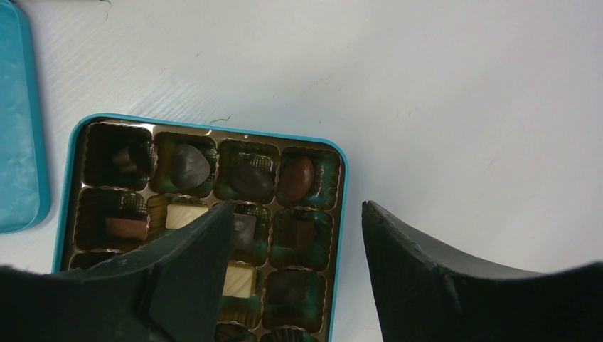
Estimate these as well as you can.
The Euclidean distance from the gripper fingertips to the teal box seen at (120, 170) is 0.14 m.
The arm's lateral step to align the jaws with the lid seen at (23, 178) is 0.22 m left.
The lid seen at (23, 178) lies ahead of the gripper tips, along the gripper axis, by 0.07 m.
